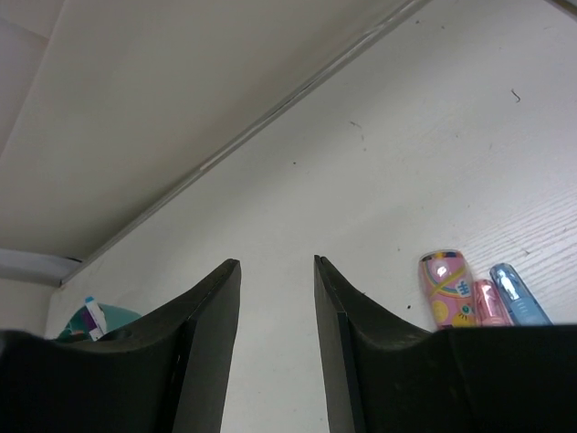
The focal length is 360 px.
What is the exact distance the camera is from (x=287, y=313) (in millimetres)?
464

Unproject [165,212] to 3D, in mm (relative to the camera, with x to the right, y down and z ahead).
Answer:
(-245, -8, 719)

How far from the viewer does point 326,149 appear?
53.3 cm

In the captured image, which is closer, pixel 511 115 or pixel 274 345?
pixel 511 115

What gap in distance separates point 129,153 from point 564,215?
0.66 m

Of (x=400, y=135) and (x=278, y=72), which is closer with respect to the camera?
(x=400, y=135)

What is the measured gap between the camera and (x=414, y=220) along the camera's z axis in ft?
1.35

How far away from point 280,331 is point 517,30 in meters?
0.47

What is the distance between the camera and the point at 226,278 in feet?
0.39

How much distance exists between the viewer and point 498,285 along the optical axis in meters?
0.33

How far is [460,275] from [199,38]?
0.46m

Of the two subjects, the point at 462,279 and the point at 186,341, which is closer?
the point at 186,341

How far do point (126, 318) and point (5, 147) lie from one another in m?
0.35

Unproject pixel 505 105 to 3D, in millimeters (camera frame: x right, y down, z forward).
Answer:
(243, -124, 401)

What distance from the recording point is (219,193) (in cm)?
64.1

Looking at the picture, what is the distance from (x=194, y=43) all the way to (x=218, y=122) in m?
0.16

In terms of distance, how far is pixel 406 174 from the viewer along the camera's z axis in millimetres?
440

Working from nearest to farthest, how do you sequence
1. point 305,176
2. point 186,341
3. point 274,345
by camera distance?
point 186,341 < point 274,345 < point 305,176

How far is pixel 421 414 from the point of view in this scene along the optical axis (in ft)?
0.13

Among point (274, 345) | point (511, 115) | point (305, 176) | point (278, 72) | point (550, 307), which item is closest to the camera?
point (550, 307)

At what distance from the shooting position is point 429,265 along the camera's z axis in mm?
341

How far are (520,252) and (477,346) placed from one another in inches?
14.51

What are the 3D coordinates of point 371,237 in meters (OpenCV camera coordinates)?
(0.100, 0.025, 0.436)
